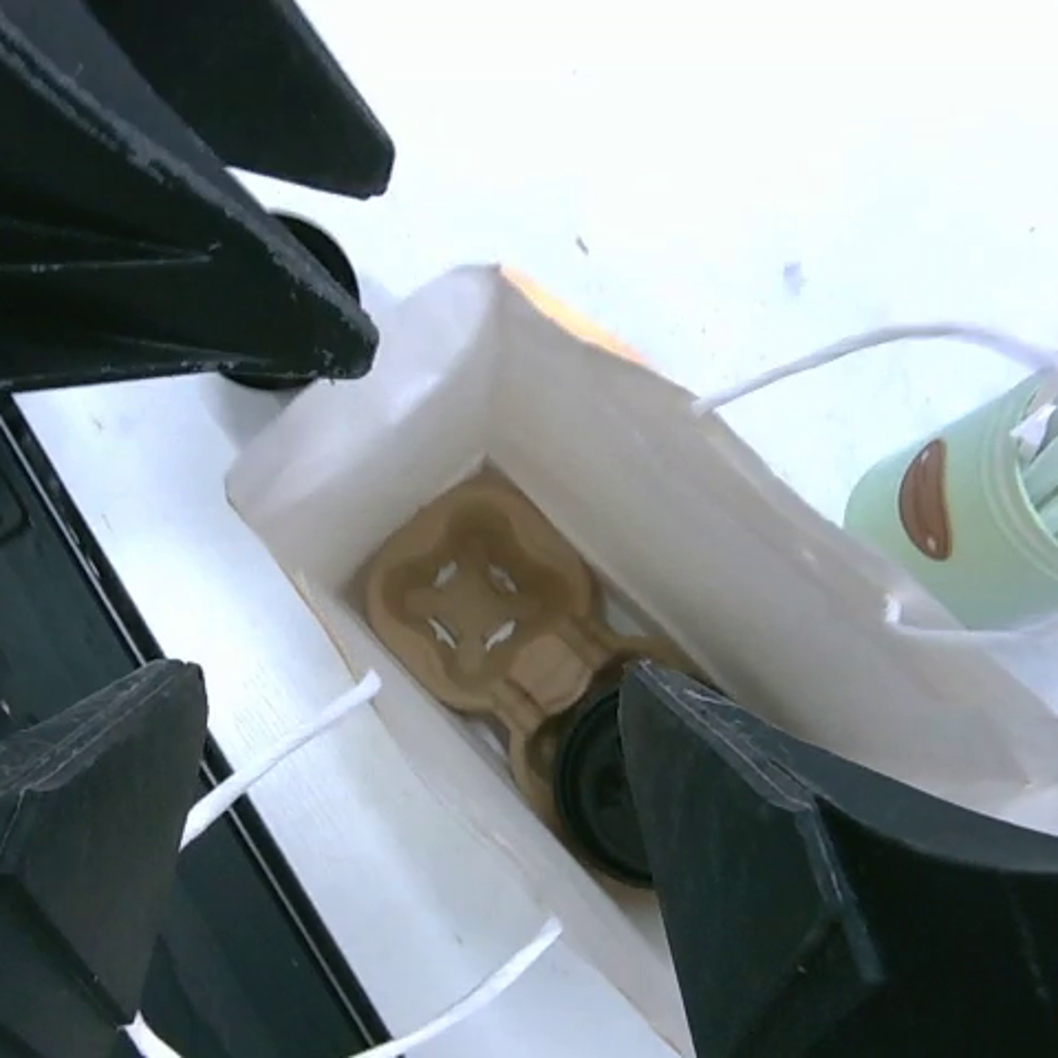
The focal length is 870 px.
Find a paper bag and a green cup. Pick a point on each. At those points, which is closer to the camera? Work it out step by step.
Paper bag: at (494, 375), depth ≈ 31.7 cm
Green cup: at (944, 508), depth ≈ 39.3 cm
Depths: 31.7 < 39.3
Answer: paper bag
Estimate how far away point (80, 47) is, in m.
0.11
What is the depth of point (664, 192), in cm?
54.1
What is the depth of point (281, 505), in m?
0.27
